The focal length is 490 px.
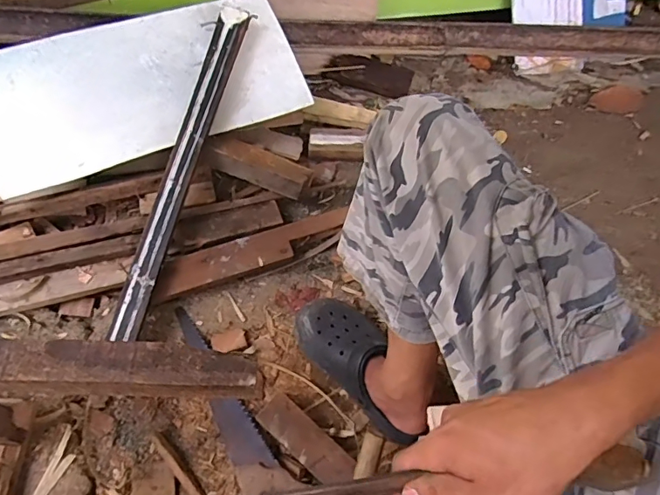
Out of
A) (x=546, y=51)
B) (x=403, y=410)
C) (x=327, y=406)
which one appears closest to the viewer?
(x=403, y=410)

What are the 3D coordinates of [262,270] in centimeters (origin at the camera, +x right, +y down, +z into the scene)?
(-12.6, 4.2, 89.3)

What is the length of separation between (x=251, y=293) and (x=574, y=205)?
28.22 inches

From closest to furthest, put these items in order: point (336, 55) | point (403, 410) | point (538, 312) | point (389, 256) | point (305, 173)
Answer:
point (538, 312) < point (389, 256) < point (403, 410) < point (305, 173) < point (336, 55)

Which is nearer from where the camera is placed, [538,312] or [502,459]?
[502,459]

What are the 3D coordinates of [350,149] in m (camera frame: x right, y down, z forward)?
(0.042, -0.205, 1.022)

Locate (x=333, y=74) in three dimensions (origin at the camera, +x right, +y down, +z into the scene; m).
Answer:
(0.006, -0.394, 1.104)

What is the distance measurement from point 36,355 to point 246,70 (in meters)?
0.673

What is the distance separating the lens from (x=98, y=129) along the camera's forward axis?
853 millimetres

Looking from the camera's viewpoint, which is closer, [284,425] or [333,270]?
[284,425]

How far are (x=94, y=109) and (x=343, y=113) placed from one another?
0.495 meters

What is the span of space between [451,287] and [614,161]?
2.839ft

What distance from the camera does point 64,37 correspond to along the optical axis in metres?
0.867

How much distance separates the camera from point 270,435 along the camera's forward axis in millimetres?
759

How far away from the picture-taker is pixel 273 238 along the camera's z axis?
88.6 centimetres

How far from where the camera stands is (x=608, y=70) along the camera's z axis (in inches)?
50.28

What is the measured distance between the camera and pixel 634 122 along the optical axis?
48.14 inches

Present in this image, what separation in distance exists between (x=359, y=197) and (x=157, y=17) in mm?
588

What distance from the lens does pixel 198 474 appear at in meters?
0.758

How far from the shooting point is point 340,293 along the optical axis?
897 mm

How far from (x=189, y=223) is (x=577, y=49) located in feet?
3.389

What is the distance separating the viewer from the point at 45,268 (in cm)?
82.7

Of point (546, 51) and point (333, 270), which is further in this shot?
point (546, 51)
